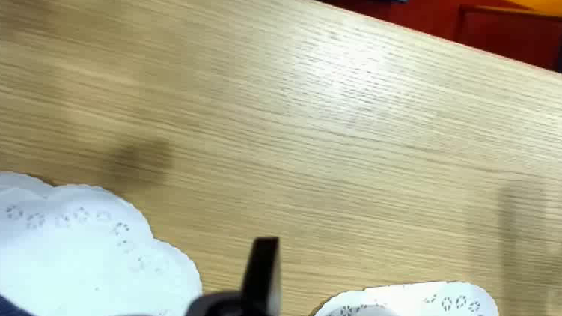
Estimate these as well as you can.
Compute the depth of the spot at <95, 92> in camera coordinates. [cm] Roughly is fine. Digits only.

45

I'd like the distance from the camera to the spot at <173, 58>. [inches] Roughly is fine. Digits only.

18

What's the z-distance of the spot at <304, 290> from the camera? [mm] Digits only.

511

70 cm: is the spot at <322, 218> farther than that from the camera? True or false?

false

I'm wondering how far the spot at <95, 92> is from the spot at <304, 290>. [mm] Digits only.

250

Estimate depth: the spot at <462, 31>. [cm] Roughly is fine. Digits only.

131

